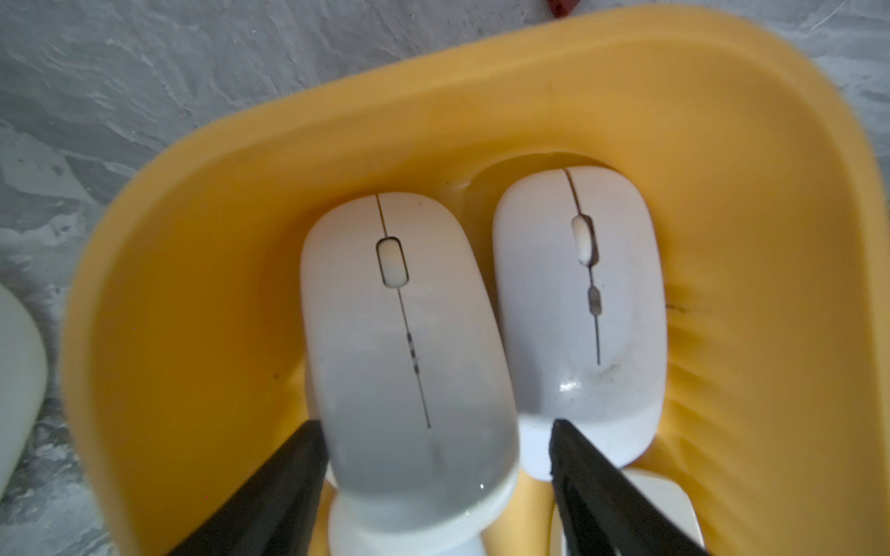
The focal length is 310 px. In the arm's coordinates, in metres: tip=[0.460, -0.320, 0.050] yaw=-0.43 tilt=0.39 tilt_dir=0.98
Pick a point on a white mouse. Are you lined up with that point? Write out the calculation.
White mouse: at (415, 404)
Spot straight below the gripper: (440, 442)
Gap right in the image ≈ -0.007 m
Gap up in the image ≈ 0.017 m
Image right, in the arm's axes = (cos(yaw), sin(yaw)) = (cos(-0.43), sin(-0.43)) = (0.909, -0.417)
Image up, in the arm's axes = (-sin(yaw), cos(yaw)) = (0.417, 0.909)
Move = gap right × image right + gap up × image up = -0.007 × (0.909, -0.417) + 0.017 × (0.417, 0.909) = (0.001, 0.018) m
Target = tip + move = (0.460, -0.320) + (0.001, 0.018) = (0.461, -0.302) m
Distance to move = √(0.001² + 0.018²) = 0.018 m
Lined up (within 0.02 m)? 0.018 < 0.02, so yes
